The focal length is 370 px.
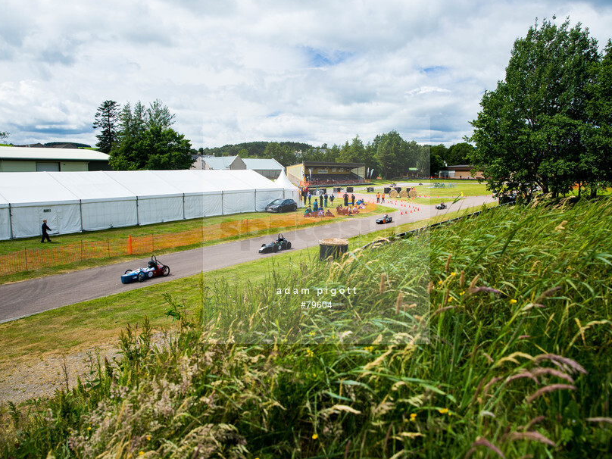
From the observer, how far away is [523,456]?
140 cm

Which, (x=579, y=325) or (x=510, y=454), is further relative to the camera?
(x=579, y=325)

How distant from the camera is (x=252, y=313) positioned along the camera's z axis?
3.28 m

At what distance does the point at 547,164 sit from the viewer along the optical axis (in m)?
20.2

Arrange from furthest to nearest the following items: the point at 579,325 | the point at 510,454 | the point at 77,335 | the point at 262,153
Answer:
1. the point at 77,335
2. the point at 262,153
3. the point at 579,325
4. the point at 510,454

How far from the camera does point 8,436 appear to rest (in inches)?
154

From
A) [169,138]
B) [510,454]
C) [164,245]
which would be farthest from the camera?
[169,138]

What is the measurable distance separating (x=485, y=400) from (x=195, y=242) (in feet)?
61.5

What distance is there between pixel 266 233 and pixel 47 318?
7440 mm

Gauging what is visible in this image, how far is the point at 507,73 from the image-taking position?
2400 centimetres

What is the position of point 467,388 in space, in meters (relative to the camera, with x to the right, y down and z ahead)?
(0.93, 0.91, 2.07)

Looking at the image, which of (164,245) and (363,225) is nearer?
(363,225)

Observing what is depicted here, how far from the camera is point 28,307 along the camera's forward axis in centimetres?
1119

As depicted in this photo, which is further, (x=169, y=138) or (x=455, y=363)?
(x=169, y=138)

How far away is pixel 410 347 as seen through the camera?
7.26ft

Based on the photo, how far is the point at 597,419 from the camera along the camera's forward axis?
4.69ft

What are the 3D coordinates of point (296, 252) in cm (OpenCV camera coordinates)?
(-13, 33, 531)

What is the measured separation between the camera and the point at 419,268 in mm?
3533

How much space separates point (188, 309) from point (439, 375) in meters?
7.92

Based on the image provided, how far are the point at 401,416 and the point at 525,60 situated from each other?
1075 inches

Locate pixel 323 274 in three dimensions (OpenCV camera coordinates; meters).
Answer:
(0.19, 0.47, 3.84)

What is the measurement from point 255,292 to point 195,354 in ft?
3.42

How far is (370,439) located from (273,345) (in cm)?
102
